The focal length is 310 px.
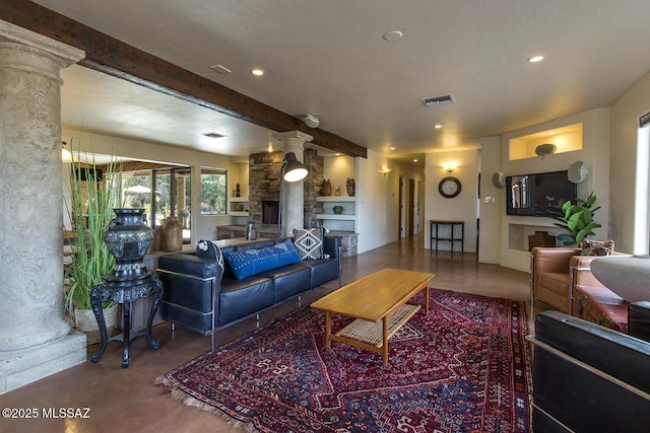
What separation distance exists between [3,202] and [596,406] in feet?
10.8

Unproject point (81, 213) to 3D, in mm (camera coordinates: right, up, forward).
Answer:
(-1981, 25, 2539)

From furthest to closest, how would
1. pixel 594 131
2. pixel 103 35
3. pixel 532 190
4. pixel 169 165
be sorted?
pixel 169 165, pixel 532 190, pixel 594 131, pixel 103 35

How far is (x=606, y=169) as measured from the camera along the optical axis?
4375 millimetres

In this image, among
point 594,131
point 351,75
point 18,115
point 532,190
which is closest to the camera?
point 18,115

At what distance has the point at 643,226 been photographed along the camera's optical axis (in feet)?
11.7

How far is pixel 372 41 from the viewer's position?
2.54 metres

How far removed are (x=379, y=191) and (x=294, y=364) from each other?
6.45m

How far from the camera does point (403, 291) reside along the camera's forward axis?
2.79 m

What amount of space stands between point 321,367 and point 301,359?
0.19 meters

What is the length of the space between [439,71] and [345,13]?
1.36m

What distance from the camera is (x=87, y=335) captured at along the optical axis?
264 cm

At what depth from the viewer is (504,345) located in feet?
8.52

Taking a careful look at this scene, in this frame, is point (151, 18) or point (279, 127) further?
point (279, 127)

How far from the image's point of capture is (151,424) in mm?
1670

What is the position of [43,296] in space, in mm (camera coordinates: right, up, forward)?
(-1972, -561, 2182)

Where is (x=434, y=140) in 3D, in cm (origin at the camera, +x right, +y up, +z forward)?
(223, 156, 638)

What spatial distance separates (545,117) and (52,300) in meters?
6.29

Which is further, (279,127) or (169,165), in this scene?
(169,165)

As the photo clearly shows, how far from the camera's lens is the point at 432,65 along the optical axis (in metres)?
2.98

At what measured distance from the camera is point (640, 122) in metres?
3.46

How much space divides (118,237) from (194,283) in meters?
0.64

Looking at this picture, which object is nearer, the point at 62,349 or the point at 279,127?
the point at 62,349
